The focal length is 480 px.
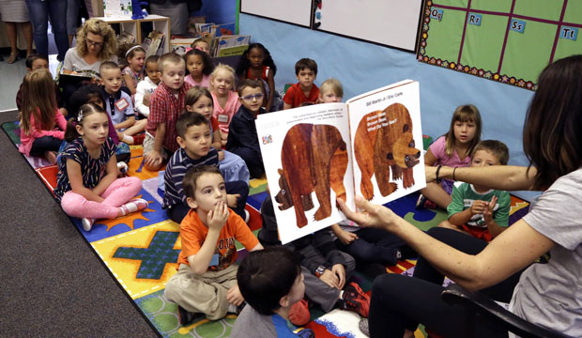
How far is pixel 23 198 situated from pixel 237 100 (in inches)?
71.2

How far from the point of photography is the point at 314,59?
205 inches

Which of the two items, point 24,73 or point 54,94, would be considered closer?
point 54,94

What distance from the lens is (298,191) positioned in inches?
56.3

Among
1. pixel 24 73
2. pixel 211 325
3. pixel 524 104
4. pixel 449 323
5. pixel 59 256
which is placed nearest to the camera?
pixel 449 323

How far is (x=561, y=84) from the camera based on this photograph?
125 cm

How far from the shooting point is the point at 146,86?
4508mm

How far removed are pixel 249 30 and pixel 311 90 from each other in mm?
1853

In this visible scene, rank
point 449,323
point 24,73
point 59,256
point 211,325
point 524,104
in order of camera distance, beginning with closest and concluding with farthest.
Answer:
point 449,323, point 211,325, point 59,256, point 524,104, point 24,73

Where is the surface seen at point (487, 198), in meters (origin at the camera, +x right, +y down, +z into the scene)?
(1.16, 0.17, 2.82)

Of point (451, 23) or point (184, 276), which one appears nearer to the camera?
point (184, 276)

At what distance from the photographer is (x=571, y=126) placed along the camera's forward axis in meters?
1.24

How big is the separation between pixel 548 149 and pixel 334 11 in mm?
3913

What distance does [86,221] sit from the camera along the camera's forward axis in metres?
2.80

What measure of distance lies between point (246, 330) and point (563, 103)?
1142 millimetres

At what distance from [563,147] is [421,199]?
6.75 feet

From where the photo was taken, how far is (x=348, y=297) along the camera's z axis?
2.24 meters

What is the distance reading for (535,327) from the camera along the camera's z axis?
1166mm

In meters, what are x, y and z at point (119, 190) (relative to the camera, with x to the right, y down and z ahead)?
(-1.09, 0.13, 3.04)

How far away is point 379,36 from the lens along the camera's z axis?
4.49m

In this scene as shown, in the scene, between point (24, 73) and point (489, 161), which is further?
point (24, 73)

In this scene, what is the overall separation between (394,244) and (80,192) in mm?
1889

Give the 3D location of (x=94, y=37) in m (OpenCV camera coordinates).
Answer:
(-1.84, -1.23, 4.47)
